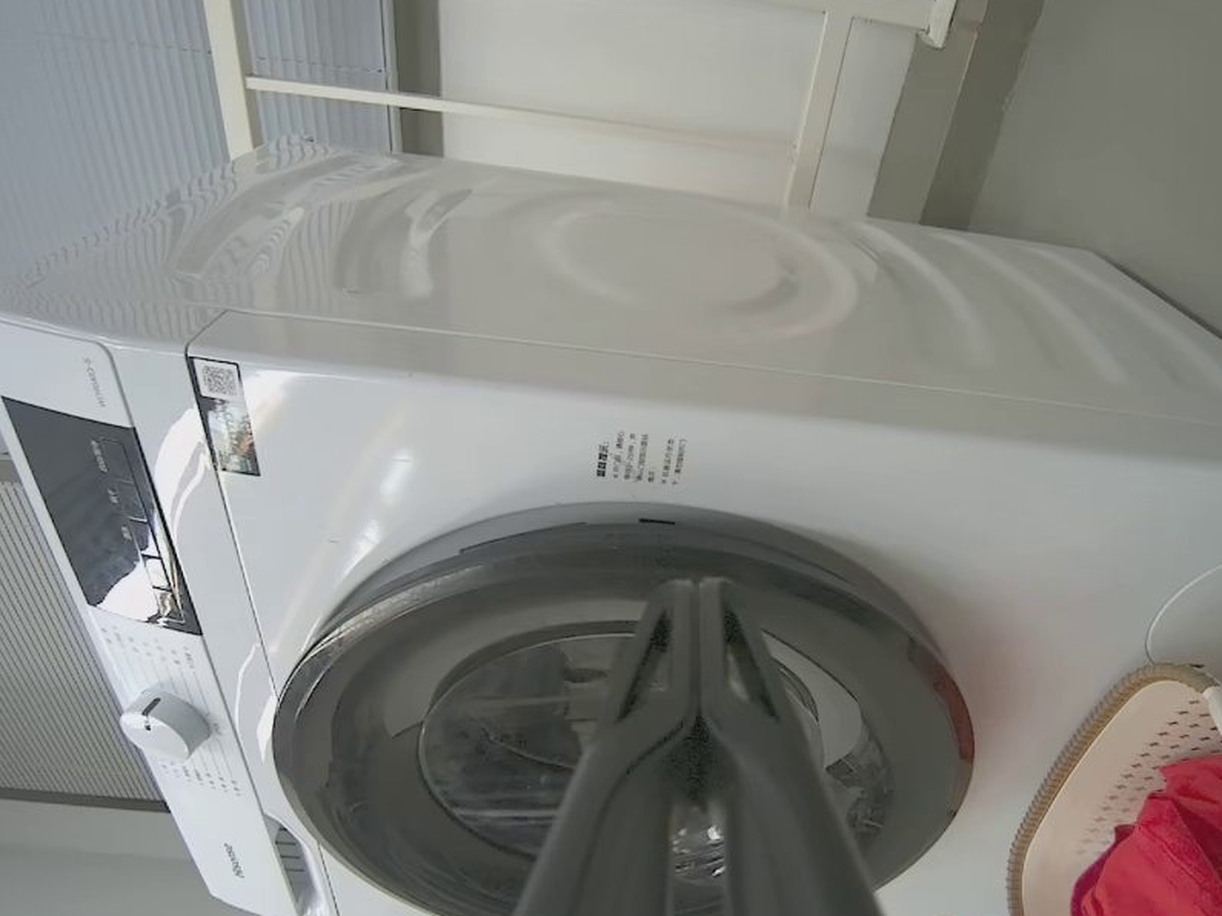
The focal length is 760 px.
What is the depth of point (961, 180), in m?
1.052
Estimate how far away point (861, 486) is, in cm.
41.4
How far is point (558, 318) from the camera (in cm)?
45.7
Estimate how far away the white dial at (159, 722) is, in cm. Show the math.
Actual size ≈ 5.3 cm
Edge pixels: (133, 700), (191, 750)
Size in the image = √((191 - 133)² + (750 - 700)²) = 77 px
Depth = focal length × actual size / size in the image = 760 × 5.3 / 77 = 52.3 cm
